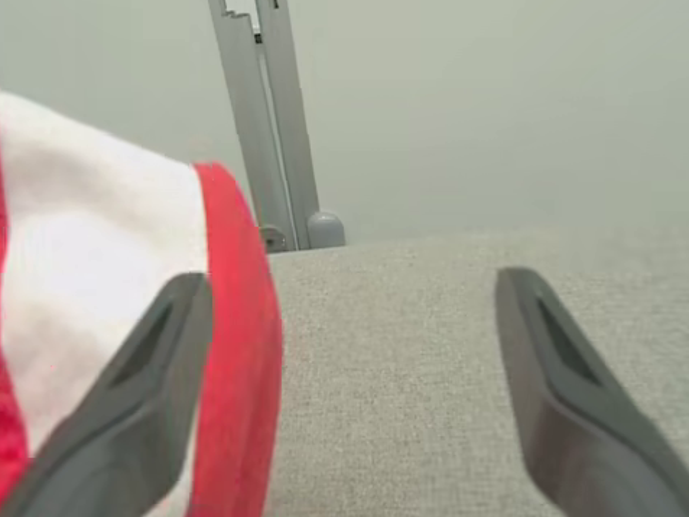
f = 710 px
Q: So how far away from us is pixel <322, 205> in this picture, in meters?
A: 0.775
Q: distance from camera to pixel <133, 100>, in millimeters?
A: 722
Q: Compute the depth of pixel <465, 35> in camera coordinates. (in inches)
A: 27.0
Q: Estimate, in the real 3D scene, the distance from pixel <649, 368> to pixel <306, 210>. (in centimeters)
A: 51.4
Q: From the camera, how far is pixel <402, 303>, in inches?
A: 14.7
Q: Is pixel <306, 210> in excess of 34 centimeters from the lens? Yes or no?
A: yes
